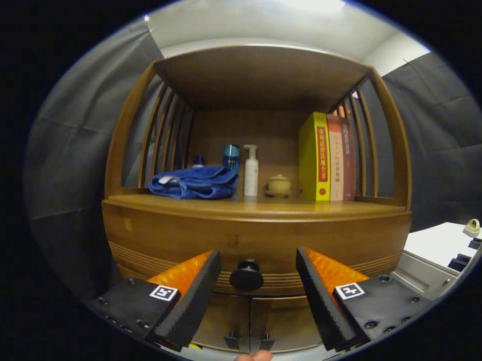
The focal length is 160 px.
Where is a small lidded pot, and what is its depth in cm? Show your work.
Pixel: (279, 185)
Edge pixels: (266, 185), (291, 185)
Span in pixels = 291 − 266 = 25 px
True span ≈ 7.9 cm
Depth = focal length × true span / span in pixels = 160 × 7.9 / 25 = 50.6 cm
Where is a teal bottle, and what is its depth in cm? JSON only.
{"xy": [231, 156], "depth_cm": 51.9}
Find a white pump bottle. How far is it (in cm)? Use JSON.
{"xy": [251, 171], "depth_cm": 53.3}
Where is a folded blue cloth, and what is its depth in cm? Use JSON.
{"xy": [194, 182], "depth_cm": 30.9}
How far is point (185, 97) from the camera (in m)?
0.464
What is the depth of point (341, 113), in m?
0.470
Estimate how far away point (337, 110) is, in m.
0.500
